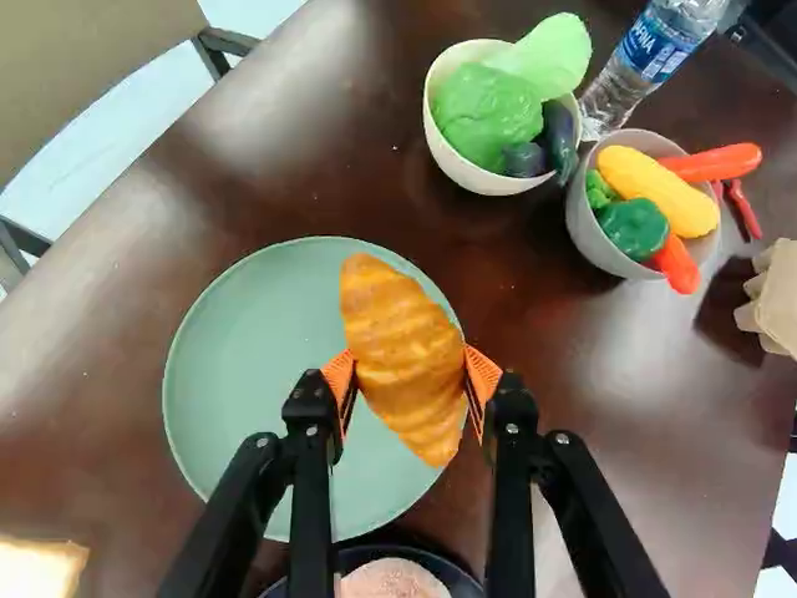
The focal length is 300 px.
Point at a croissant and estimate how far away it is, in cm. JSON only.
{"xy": [405, 345], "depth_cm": 15.8}
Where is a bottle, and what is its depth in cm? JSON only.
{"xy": [670, 28], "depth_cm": 25.9}
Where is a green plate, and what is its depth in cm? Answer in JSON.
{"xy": [264, 324], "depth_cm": 27.3}
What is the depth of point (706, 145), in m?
0.430
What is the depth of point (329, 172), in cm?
32.5
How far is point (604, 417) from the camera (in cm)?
31.3
